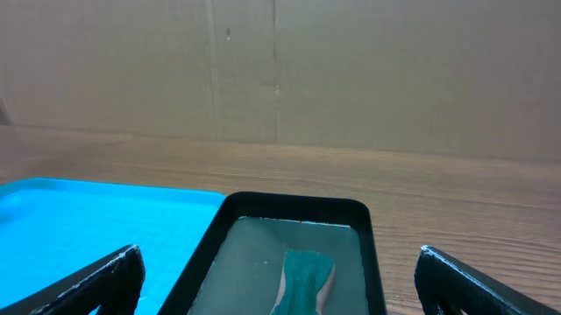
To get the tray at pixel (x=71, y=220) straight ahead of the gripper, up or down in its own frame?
down
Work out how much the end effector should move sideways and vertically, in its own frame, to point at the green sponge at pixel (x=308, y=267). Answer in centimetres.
right 3.1, down 15.2
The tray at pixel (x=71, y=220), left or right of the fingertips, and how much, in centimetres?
left 30.4
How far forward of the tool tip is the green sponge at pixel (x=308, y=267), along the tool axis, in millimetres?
144
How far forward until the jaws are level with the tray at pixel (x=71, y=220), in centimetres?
26.2
